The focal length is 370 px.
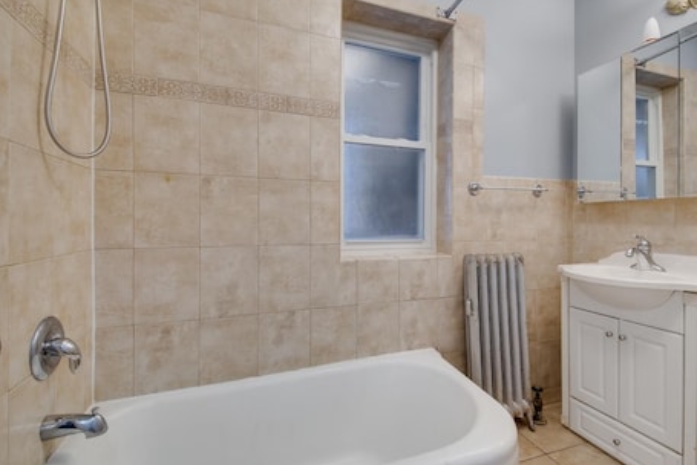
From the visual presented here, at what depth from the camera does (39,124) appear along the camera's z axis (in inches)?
43.5

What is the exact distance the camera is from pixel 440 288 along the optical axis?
1.91m

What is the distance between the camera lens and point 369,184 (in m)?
2.03

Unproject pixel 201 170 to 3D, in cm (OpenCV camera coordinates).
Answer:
(-58, -24, 157)

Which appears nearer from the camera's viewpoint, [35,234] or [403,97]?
[35,234]

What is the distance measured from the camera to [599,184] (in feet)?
6.63

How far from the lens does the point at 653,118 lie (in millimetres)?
1764

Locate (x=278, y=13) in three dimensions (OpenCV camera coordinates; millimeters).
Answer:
(-288, -934, 1674)

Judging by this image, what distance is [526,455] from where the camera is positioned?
5.54ft

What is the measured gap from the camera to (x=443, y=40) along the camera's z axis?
2070 millimetres

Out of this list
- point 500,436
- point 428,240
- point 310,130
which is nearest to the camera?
point 500,436

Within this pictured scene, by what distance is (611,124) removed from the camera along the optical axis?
1966mm

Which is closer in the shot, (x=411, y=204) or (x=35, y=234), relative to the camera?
(x=35, y=234)

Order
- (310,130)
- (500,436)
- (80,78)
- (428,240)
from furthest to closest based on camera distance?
(428,240) > (310,130) > (80,78) > (500,436)

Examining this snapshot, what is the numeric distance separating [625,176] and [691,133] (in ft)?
1.09

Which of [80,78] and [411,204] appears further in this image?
[411,204]

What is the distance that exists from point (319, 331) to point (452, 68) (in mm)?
1517

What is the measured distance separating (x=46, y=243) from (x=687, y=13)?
110 inches

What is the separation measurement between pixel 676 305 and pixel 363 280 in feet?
4.27

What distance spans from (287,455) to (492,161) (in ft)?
5.92

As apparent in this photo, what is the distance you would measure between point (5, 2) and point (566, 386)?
2.57 metres

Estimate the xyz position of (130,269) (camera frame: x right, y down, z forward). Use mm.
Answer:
(-820, 151, 1496)

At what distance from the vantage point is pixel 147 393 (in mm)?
1500
